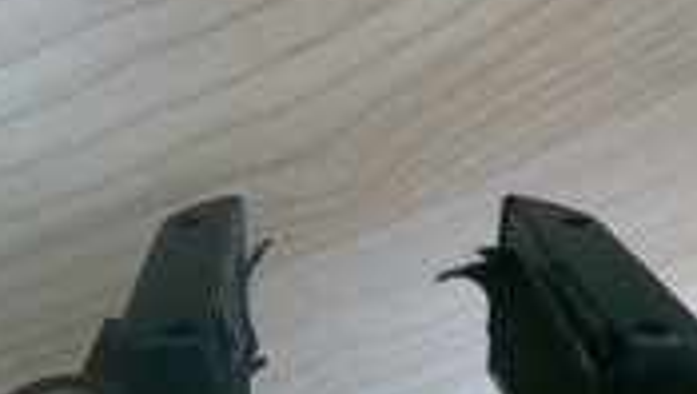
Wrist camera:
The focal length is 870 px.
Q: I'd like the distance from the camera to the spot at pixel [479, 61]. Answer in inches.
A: 7.3 inches
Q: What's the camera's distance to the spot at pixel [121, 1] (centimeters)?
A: 16.5 centimeters
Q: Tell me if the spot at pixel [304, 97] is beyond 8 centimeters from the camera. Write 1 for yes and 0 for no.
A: 1
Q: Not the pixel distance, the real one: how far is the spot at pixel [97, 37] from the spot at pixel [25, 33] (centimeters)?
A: 1.3 centimeters
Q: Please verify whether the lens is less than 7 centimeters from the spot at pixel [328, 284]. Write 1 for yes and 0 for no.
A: 0
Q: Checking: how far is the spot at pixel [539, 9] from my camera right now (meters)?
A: 0.192 meters
